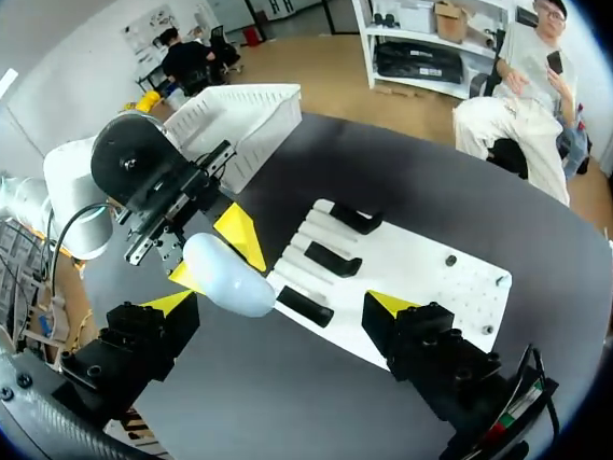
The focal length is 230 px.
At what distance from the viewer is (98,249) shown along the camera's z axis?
0.753 ft

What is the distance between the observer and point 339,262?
0.25 metres

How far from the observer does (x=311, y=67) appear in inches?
83.73

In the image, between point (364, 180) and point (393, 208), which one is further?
point (364, 180)

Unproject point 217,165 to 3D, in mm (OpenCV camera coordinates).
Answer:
(-74, -54, 175)

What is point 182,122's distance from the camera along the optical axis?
1.612 feet

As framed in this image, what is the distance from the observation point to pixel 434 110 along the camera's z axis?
138.1 cm

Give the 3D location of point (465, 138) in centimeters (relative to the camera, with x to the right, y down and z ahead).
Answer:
(62.3, -33.5, 66.7)

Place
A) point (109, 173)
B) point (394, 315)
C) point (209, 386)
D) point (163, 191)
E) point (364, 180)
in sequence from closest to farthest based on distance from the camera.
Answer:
1. point (394, 315)
2. point (109, 173)
3. point (163, 191)
4. point (209, 386)
5. point (364, 180)

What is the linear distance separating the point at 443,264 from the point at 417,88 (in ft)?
6.34

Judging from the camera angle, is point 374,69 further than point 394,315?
Yes

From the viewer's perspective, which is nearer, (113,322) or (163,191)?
(113,322)

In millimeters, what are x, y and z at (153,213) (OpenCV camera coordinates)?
(-121, -11, 152)

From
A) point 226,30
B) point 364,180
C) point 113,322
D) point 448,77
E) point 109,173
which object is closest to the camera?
point 113,322

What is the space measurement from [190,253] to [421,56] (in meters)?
2.00

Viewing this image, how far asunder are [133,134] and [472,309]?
0.37 m

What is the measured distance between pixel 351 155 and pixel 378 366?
1.020 feet

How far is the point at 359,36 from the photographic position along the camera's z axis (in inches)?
96.83

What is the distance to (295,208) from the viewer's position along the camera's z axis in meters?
0.34

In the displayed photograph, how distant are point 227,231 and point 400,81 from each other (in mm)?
1960

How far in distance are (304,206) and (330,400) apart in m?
0.26

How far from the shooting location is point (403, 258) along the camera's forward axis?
0.26 m

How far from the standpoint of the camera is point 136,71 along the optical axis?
2271 mm
